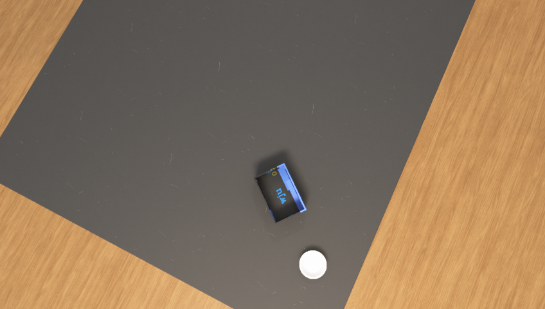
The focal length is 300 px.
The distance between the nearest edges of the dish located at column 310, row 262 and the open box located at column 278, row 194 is 7.6 centimeters.
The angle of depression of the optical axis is 81 deg.
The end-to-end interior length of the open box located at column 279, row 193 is 9.6 centimeters.
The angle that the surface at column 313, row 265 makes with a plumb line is 90 deg.
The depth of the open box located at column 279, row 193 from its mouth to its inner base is 3.0 centimeters.
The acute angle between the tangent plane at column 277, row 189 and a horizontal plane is 0 deg.
